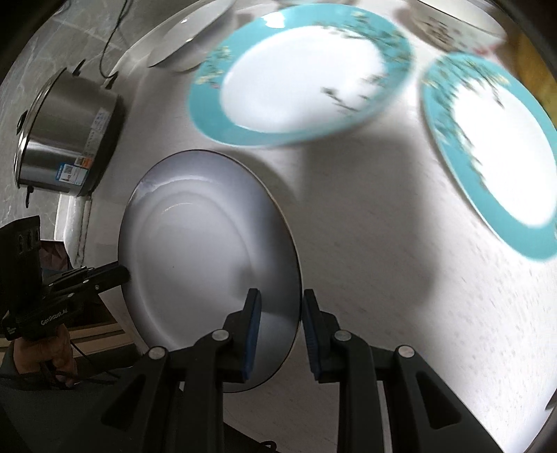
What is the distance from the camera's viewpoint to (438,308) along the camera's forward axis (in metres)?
0.112

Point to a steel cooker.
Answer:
(66,139)

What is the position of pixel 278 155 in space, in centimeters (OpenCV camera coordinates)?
(-0.2, -6.8, 16.5)

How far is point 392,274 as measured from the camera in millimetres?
128

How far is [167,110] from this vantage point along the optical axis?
0.231m

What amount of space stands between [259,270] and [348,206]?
0.075 metres

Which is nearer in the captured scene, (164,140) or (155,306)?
(155,306)

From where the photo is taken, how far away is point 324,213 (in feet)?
0.487

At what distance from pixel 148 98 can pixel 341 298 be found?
1.395 feet

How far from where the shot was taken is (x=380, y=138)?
138 mm

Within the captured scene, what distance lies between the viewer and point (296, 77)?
15.9cm

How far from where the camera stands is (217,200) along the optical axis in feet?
0.461

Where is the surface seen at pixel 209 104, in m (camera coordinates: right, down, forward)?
(-0.071, -0.134, 0.174)

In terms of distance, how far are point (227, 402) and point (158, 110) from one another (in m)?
0.389

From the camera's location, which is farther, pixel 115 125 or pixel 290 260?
pixel 115 125

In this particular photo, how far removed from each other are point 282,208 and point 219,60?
0.632 feet

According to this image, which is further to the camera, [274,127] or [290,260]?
[274,127]

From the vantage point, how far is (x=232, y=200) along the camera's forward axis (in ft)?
0.447
